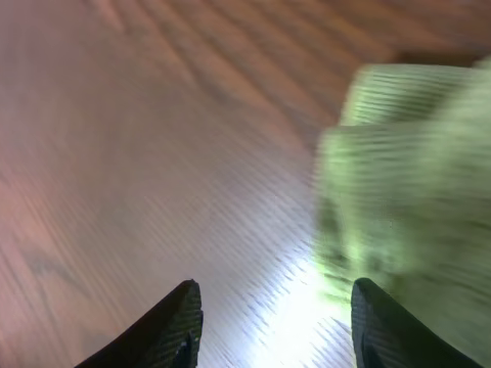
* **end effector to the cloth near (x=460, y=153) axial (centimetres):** 3.8
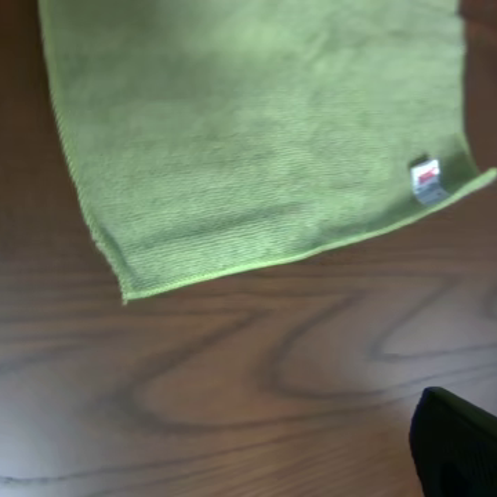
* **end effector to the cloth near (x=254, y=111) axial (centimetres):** 20.2
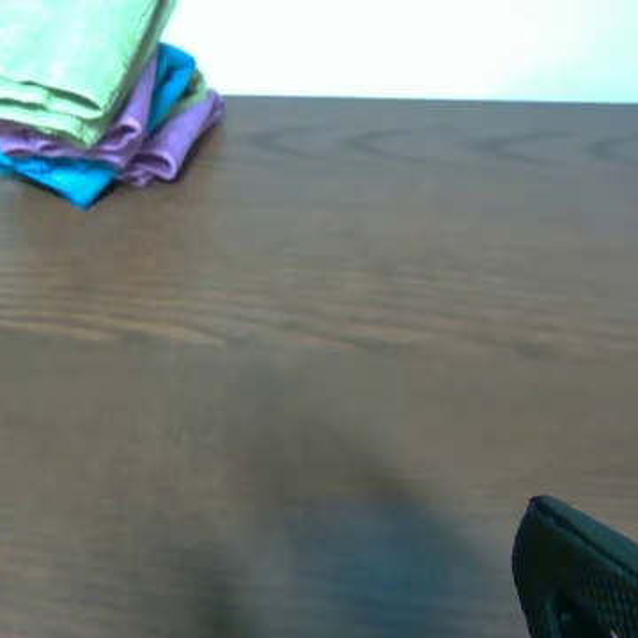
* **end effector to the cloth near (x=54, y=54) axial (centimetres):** 33.1
